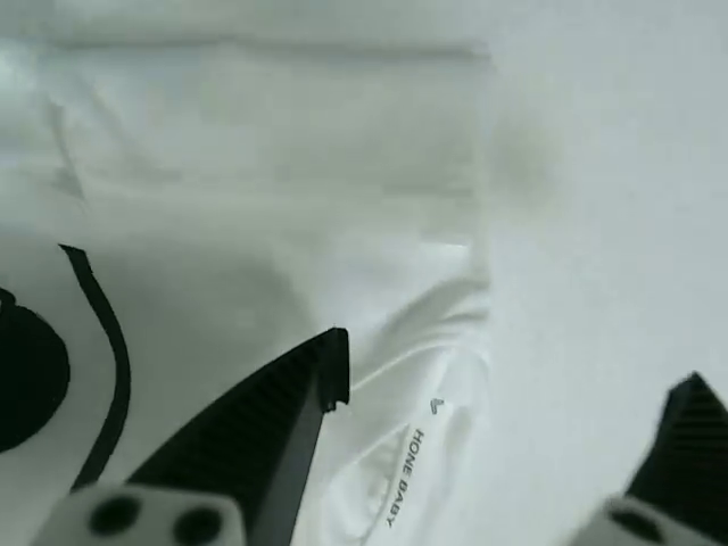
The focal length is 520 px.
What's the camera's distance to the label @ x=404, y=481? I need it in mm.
180
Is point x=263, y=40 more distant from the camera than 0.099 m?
Yes.
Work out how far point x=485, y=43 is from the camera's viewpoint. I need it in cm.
16.9
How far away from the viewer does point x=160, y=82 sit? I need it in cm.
16.1
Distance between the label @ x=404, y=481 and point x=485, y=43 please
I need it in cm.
15.0
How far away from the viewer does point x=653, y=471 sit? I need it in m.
0.083
